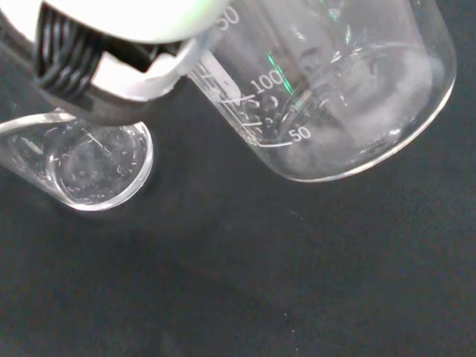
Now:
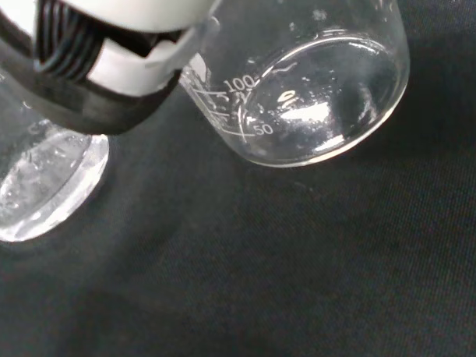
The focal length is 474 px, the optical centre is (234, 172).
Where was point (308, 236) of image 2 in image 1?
[298, 248]
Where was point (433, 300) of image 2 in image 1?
[357, 293]
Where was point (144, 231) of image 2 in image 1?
[192, 223]
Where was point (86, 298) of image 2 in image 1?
[157, 262]
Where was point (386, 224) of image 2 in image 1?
[340, 249]
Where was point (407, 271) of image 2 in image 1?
[347, 277]
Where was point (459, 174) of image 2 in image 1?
[379, 228]
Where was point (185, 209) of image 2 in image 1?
[219, 213]
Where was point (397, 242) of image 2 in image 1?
[344, 260]
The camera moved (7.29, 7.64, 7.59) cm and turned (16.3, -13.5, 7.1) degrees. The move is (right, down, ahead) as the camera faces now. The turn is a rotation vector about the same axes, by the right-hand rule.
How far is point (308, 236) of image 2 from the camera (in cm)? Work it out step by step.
In image 1: (298, 248)
Lens distortion: small
With the camera's turn undone = (298, 248) rotated by (-16.3, 13.5, -7.1) degrees = (450, 390)
Shift in y = 390 − 236 = 154 px
Pixels from centre = 390 − 172 = 218 px
Depth = (focal length × move down − pixels from centre × move ahead) ÷ shift = (474 × 7.64 − 218 × 7.59) ÷ 154 = (3621.36 − 1654.62) ÷ 154 = 1966.74 ÷ 154 = 12.8 cm
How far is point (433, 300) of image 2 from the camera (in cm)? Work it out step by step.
In image 1: (357, 293)
Lens distortion: small
With the camera's turn undone = (357, 293) rotated by (-16.3, 13.5, -7.1) degrees = (541, 447)
Shift in y = 447 − 300 = 147 px
Pixels from centre = 447 − 172 = 275 px
Depth = (focal length × move down − pixels from centre × move ahead) ÷ shift = (474 × 7.64 − 275 × 7.59) ÷ 147 = (3621.36 − 2087.25) ÷ 147 = 1534.11 ÷ 147 = 10.4 cm
